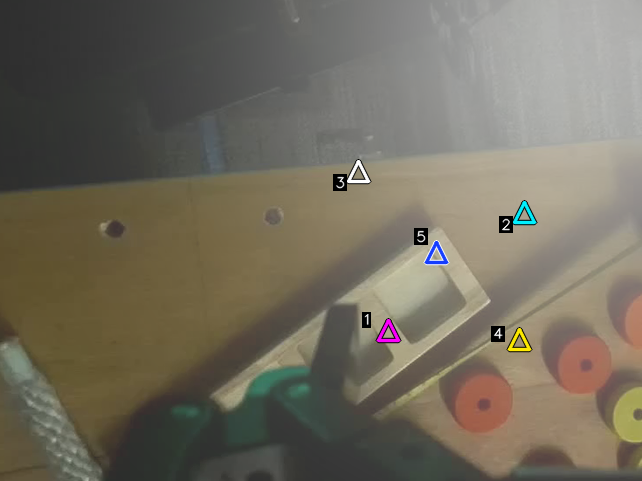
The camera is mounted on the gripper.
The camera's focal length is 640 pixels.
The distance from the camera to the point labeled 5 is 13.8 in.
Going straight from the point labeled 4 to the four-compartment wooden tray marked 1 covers 3.3 in.
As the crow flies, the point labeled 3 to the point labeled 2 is 4.0 in.
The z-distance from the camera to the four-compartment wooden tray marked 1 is 13.9 in.
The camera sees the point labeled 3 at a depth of 14.1 in.
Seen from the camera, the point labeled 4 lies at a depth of 14.6 in.
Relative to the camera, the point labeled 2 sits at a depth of 14.3 in.
